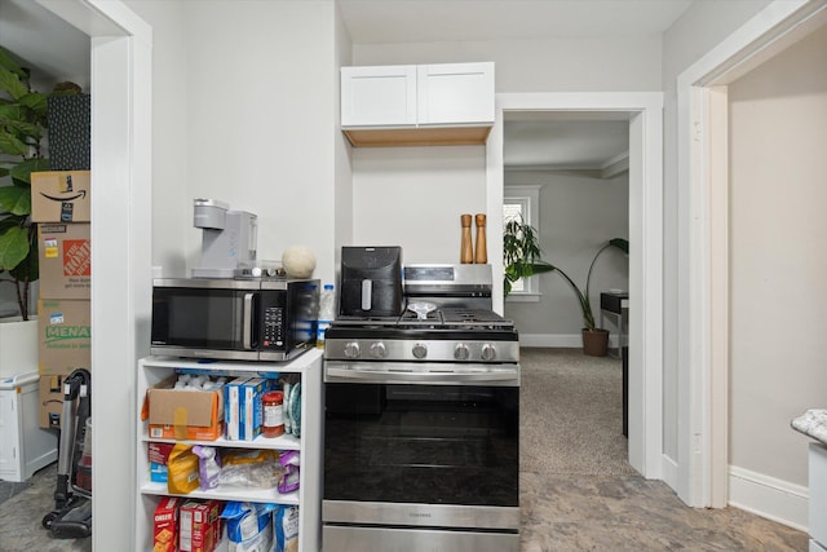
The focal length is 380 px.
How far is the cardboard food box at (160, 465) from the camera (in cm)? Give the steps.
Opposite edges: (161, 442), (157, 483)
Real size ≈ 16.0 cm
Apparent size = √((161 - 157)² + (483 - 442)²) = 41 px
Distance = focal length · real size / apparent size = 380 · 16.0 / 41 = 148.3 cm
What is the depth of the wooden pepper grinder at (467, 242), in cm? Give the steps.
Opposite edges: (467, 213), (467, 264)
Real size ≈ 29.4 cm
Apparent size = 264 - 213 = 51 px
Distance = focal length · real size / apparent size = 380 · 29.4 / 51 = 219.1 cm
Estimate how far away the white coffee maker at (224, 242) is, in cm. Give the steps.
Opposite edges: (221, 201), (221, 277)
Real size ≈ 32.1 cm
Apparent size = 277 - 201 = 76 px
Distance = focal length · real size / apparent size = 380 · 32.1 / 76 = 160.5 cm
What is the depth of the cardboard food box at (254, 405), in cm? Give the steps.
Opposite edges: (254, 378), (253, 439)
Real size ≈ 23.0 cm
Apparent size = √((254 - 253)² + (439 - 378)²) = 61 px
Distance = focal length · real size / apparent size = 380 · 23.0 / 61 = 143.3 cm
